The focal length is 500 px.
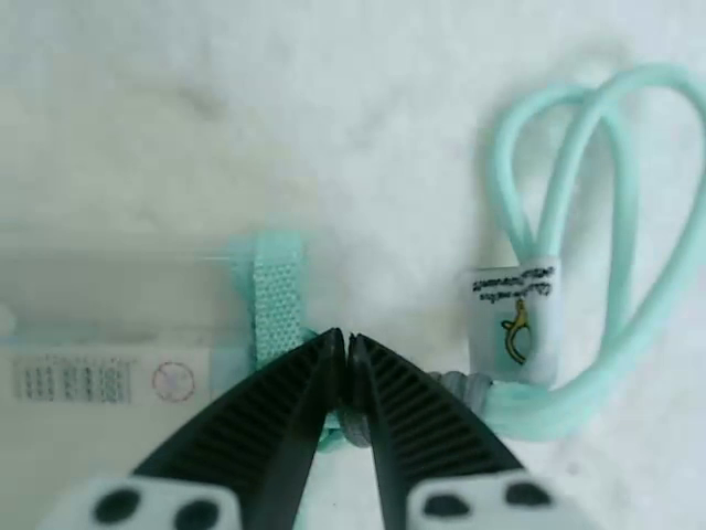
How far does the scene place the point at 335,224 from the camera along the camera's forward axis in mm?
137

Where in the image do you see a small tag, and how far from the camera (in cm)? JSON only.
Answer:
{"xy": [513, 320], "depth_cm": 13.7}

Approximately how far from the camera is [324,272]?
0.462 feet

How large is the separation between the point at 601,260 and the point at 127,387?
0.462 ft

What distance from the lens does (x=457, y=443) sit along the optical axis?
90mm

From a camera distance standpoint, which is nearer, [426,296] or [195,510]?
[195,510]

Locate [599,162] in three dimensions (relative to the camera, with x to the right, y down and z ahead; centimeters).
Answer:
(6.8, -3.0, 14.5)

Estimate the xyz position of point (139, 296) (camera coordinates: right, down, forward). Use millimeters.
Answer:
(-64, 9, 141)

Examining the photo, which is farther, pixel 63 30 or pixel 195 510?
pixel 63 30

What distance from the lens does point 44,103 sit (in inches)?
5.03

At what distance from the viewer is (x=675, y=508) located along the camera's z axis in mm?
159

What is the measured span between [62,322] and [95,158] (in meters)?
0.048

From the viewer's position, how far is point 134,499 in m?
0.074

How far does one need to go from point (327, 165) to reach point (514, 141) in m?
0.053

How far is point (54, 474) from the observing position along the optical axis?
0.143 m

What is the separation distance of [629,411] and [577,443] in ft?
0.060

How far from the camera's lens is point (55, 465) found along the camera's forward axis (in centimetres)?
14.3

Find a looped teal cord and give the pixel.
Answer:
(554, 208)
